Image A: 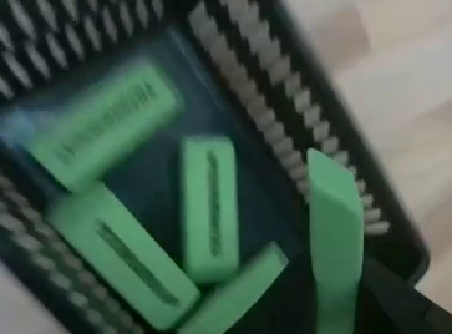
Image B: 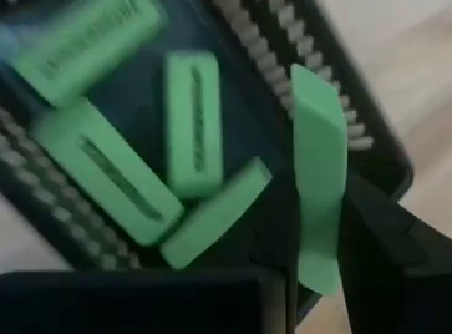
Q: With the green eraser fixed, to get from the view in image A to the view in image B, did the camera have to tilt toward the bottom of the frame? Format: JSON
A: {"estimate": "yes"}
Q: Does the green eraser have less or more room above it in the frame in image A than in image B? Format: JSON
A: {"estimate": "more"}
